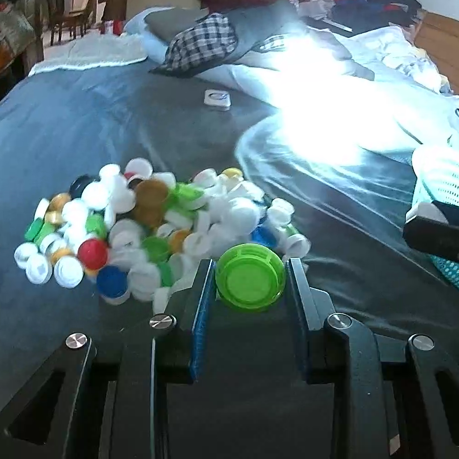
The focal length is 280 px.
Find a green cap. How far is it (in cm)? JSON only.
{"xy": [251, 282], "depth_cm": 10.9}
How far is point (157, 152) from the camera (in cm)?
43.6
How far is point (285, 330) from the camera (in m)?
0.239
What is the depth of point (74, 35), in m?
2.879
